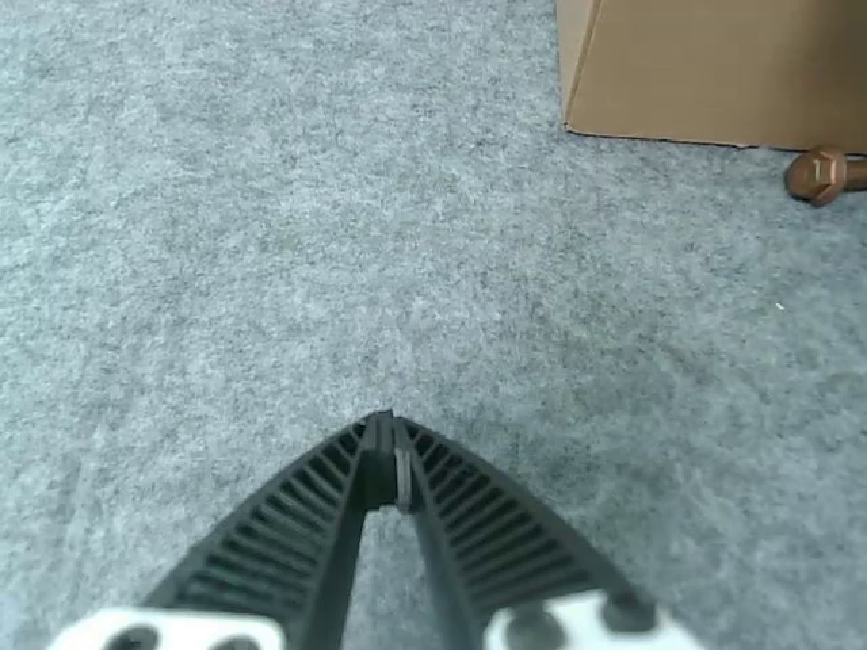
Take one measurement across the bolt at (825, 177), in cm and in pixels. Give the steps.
Actual size ≈ 1.9 cm
Opposite edges: (825, 146), (825, 203)
Size in pixels = 203 - 146 = 57 px
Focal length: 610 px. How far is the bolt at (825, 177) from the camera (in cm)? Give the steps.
Depth = focal length · actual size / size in pixels = 610 · 1.9 / 57 = 20.3 cm
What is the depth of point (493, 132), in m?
0.238
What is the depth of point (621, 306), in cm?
20.0
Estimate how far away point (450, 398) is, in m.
0.184
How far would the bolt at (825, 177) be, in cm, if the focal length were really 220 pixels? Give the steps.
Depth = focal length · actual size / size in pixels = 220 · 1.9 / 57 = 7.3 cm
